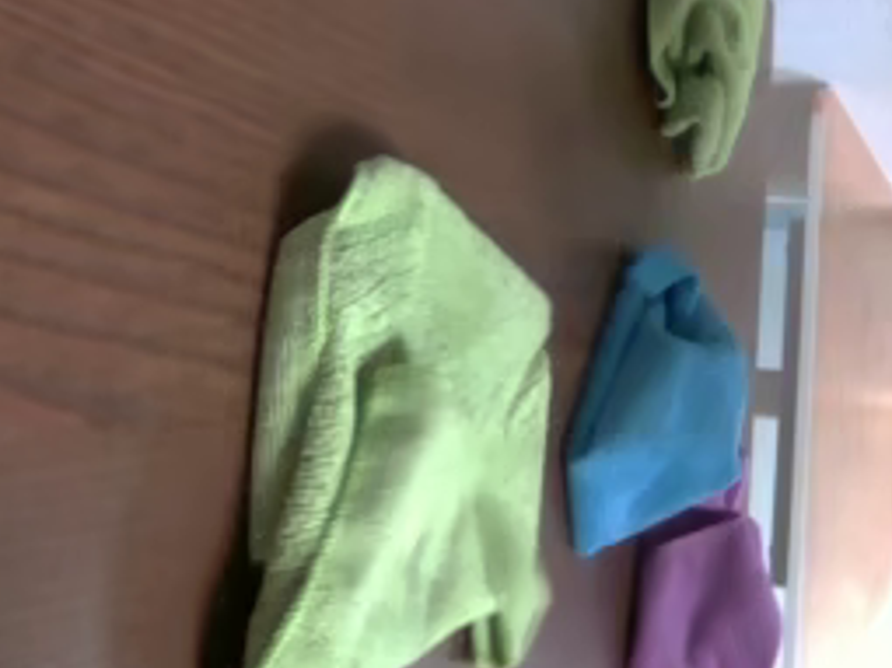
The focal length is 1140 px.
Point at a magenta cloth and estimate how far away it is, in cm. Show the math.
Location: (708, 610)
Opposite edges: (637, 596), (776, 611)
Size in pixels = √((776 - 637)² + (611 - 596)²) = 140 px
True size ≈ 9.0 cm
Distance from the camera = focal length · true size / size in pixels = 1140 · 9.0 / 140 = 73.3 cm
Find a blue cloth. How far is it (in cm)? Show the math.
Location: (652, 459)
Opposite edges: (646, 529), (675, 258)
Size in pixels = √((675 - 646)² + (529 - 258)²) = 273 px
True size ≈ 16.0 cm
Distance from the camera = focal length · true size / size in pixels = 1140 · 16.0 / 273 = 66.8 cm
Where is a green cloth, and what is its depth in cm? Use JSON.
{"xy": [404, 347], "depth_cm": 39.8}
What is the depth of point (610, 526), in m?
0.63
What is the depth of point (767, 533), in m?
1.37
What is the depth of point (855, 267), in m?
1.71
